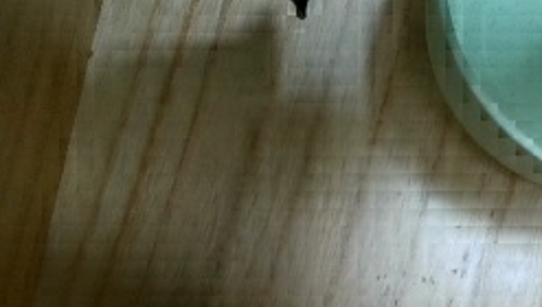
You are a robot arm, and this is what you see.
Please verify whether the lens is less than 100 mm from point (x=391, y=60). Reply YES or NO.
NO
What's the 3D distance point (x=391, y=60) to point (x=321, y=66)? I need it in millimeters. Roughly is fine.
Roughly 23 mm.
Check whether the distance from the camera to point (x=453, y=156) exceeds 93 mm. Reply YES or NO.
YES
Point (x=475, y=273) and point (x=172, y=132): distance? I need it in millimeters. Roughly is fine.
They're about 103 mm apart.
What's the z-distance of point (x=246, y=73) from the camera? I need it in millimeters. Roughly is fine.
That's 215 mm.
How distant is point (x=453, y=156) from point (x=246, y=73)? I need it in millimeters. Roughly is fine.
70 mm or so.
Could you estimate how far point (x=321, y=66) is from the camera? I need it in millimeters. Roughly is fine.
Estimated at 214 mm.
